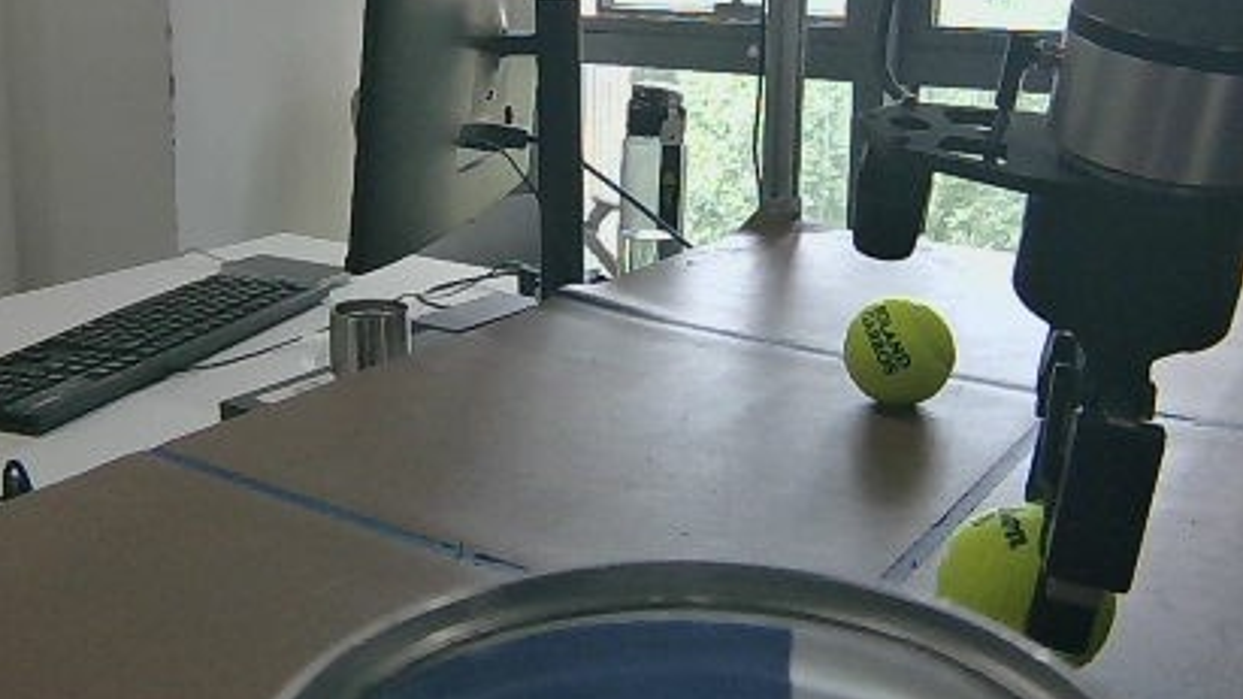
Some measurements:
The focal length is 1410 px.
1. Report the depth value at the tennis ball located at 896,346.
I'd estimate 86.3 centimeters.
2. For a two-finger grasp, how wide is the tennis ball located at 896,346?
roughly 6.6 centimeters
